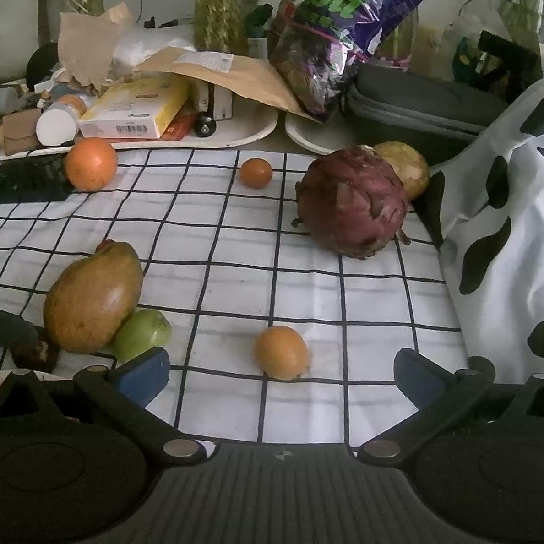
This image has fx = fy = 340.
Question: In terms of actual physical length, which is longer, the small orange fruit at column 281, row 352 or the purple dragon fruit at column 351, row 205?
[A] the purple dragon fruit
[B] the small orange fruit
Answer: A

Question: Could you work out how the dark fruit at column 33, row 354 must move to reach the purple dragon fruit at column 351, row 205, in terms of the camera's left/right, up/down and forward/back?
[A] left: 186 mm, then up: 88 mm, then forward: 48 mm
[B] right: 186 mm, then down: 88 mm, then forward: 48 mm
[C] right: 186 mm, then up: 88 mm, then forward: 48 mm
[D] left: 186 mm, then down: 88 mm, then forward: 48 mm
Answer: C

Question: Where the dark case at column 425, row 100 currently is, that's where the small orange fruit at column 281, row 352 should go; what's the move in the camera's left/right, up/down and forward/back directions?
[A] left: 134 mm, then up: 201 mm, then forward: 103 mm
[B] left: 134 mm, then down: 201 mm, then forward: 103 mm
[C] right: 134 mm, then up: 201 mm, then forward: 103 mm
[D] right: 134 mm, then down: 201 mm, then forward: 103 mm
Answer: C

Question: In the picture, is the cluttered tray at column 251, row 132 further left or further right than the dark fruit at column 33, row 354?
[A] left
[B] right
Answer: B

